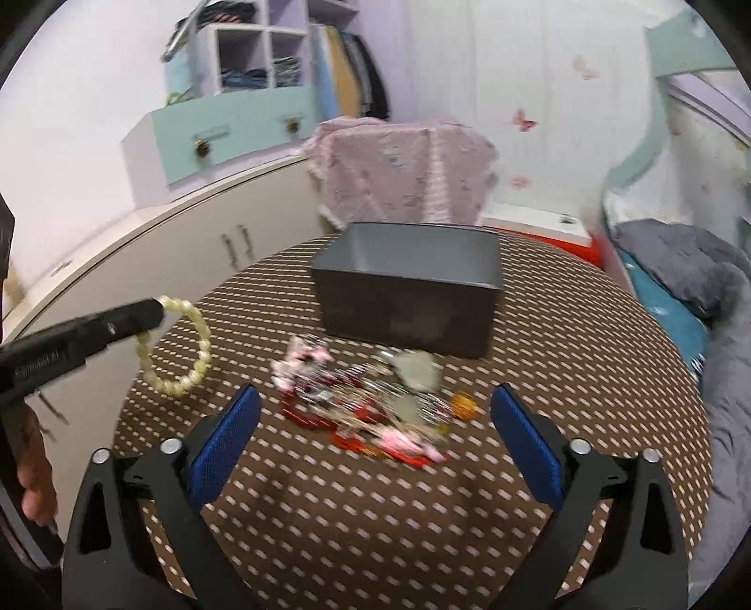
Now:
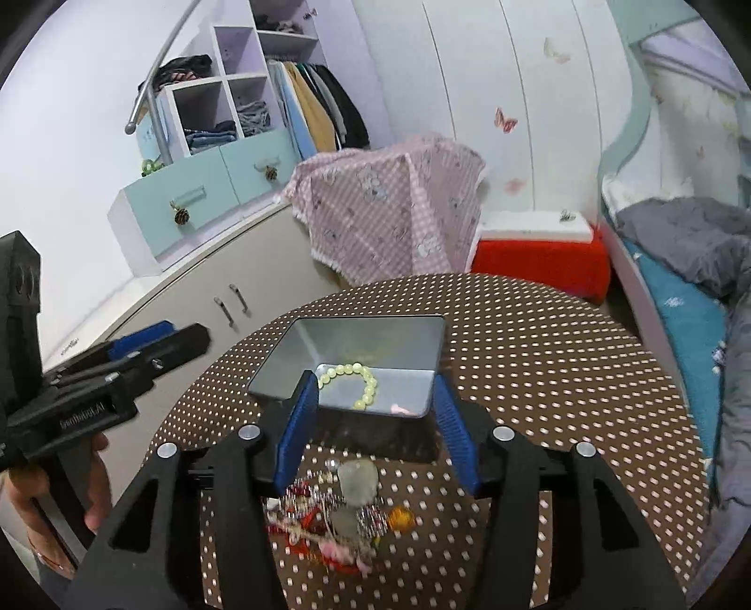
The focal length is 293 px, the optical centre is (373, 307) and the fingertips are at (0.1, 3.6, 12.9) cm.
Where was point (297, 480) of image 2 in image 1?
[344, 373]
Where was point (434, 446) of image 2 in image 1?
[488, 339]
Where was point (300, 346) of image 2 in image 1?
[350, 250]
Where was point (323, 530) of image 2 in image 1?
[383, 419]
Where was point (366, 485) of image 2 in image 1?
[426, 372]
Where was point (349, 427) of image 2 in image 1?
[402, 317]
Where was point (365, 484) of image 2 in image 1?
[426, 371]
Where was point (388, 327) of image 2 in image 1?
[440, 239]
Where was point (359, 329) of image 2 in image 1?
[414, 237]
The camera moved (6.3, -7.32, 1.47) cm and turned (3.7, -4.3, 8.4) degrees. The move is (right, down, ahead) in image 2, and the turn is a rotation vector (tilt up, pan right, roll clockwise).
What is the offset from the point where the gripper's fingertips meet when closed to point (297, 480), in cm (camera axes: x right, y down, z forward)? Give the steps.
Same point in image 1: (344, 373)
Lens distortion: too large to triangulate
Estimated depth ≈ 19.8 cm
Right of the camera ≈ -6.1 cm
Down from the camera ≈ 13.9 cm
Offset = (right, down, depth) - fingertips = (-6.1, 13.9, 19.8) - (0.1, 3.6, 12.9) = (-6.2, 10.3, 6.9) cm
Would the fingertips close on that exact spot? no
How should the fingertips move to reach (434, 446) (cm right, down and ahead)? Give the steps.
Same point in image 1: (488, 339)
Lens distortion: too large to triangulate
Estimated depth ≈ 18.2 cm
Right of the camera ≈ 4.2 cm
Down from the camera ≈ 9.6 cm
Offset = (right, down, depth) - fingertips = (4.2, 9.6, 18.2) - (0.1, 3.6, 12.9) = (4.1, 6.0, 5.3) cm
Would the fingertips close on that exact spot? no
